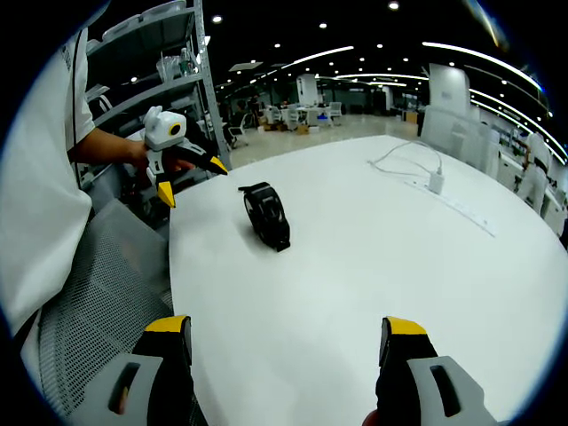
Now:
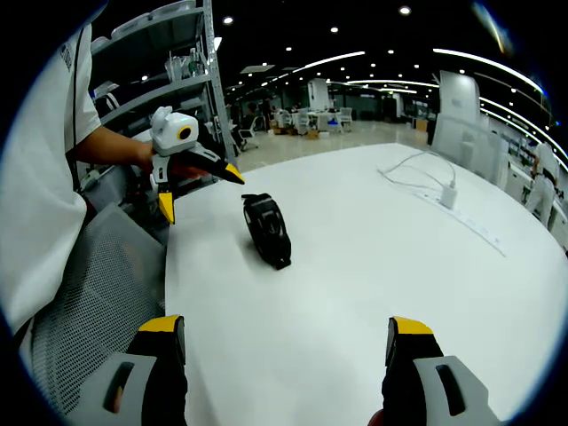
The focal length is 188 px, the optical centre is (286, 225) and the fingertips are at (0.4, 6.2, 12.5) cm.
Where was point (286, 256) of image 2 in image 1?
[286, 238]
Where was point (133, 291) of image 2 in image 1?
[138, 283]
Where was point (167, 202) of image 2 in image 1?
[166, 189]
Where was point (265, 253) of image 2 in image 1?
[266, 236]
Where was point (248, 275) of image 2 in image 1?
[250, 259]
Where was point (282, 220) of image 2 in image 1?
[281, 205]
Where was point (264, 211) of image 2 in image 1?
[264, 197]
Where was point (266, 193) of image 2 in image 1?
[265, 182]
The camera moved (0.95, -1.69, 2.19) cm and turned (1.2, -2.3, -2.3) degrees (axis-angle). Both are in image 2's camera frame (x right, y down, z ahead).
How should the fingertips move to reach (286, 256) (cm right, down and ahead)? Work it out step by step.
In image 1: (286, 238)
Lens distortion: small
Corrected for the turn = (286, 238) rotated by (-1.2, 2.3, 2.3) degrees = (293, 242)
Parallax in y = 242 - 256 = -14 px
Pixels from centre = 242 - 225 = 17 px
Depth = (focal length * move down - pixels from centre * move ahead) / parallax = (188 * (-1.69) - 17 * 2.19) / (-14) = (-317.72 - 37.23) / (-14) = -354.95 / (-14) = 25.4 cm
Right of the camera = (x - centre x) * depth / focal length = (286 - 286) * 25.4 / 188 = 0.0 cm
Down from the camera = (y - centre y) * depth / focal length = (256 - 225) * 25.4 / 188 = 4.2 cm
From the fingertips = (right, down, depth) - fingertips = (0.0, 4.2, 25.4) - (0.4, 6.2, 12.5) = (-0.4, -2.0, 12.9) cm
Between the fingers? no
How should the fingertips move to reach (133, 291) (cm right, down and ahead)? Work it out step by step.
In image 1: (138, 283)
Lens distortion: too large to triangulate
Estimated depth ≈ 21.1 cm
Right of the camera ≈ -24.3 cm
Down from the camera ≈ 10.5 cm
From the fingertips = (right, down, depth) - fingertips = (-24.3, 10.5, 21.1) - (0.4, 6.2, 12.5) = (-24.7, 4.3, 8.6) cm
Between the fingers? no
